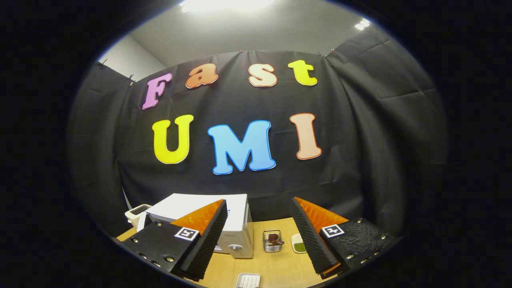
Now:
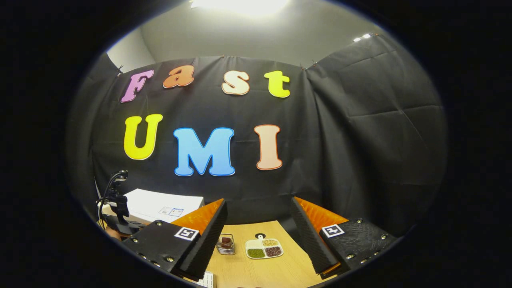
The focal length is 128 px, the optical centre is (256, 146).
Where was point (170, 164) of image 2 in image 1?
[207, 164]
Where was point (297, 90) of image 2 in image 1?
[323, 77]
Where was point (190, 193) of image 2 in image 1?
[232, 192]
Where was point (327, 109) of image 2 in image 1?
[355, 94]
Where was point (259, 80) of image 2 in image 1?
[284, 70]
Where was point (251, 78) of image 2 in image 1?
[276, 69]
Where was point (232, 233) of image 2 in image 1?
[279, 228]
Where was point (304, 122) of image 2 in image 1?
[336, 108]
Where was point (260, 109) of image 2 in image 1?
[291, 98]
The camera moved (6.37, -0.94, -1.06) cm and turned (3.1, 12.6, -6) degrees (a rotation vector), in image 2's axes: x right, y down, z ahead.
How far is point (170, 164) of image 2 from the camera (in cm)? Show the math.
Match in image 1: (207, 164)
Lens distortion: too large to triangulate
Depth ≈ 58.5 cm
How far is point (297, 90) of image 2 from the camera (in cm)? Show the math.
Match in image 1: (323, 77)
Lens distortion: too large to triangulate
Depth ≈ 89.8 cm
